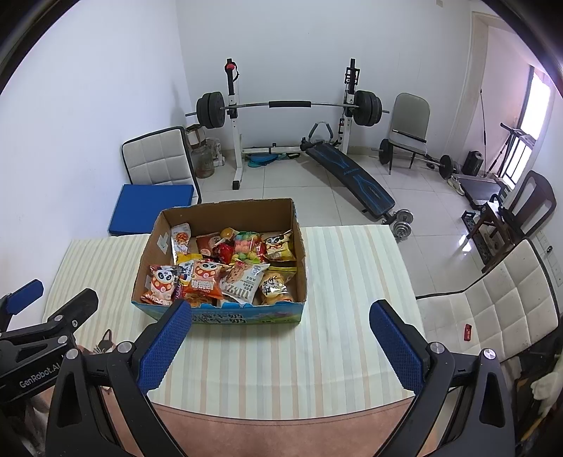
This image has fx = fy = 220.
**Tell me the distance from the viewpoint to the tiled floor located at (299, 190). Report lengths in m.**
about 1.756 meters

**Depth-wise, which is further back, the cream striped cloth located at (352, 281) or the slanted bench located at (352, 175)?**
the slanted bench

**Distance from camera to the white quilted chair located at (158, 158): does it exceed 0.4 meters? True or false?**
true

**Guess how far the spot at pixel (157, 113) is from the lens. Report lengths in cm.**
about 114.1 centimeters

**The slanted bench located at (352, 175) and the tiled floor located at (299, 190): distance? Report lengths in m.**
about 0.444 meters

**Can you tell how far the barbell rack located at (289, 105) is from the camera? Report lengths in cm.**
about 143.9 centimeters

